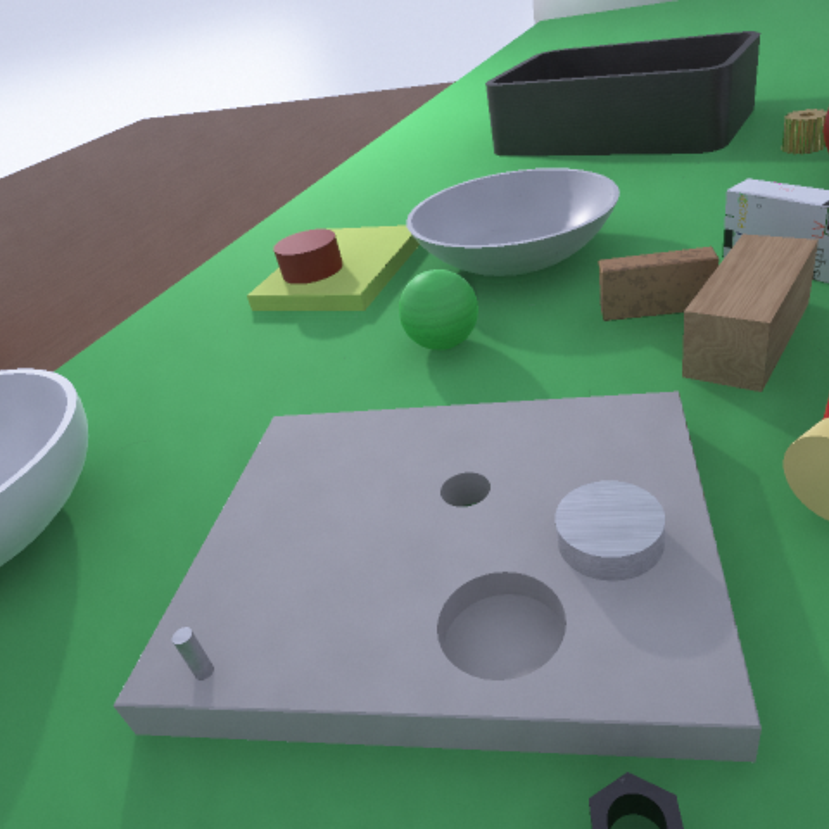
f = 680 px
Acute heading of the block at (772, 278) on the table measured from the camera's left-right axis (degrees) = 53 deg
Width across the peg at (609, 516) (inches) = 1.2 in
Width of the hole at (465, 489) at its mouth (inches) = 0.7 in
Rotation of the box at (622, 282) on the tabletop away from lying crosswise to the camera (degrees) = 7 deg
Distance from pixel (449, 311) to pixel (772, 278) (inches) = 5.5 in
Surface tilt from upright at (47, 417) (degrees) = 30 deg
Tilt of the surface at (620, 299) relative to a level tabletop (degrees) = 90 deg
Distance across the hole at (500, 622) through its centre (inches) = 1.4 in
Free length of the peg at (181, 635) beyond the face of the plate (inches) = 0.7 in
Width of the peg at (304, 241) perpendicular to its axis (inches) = 1.6 in
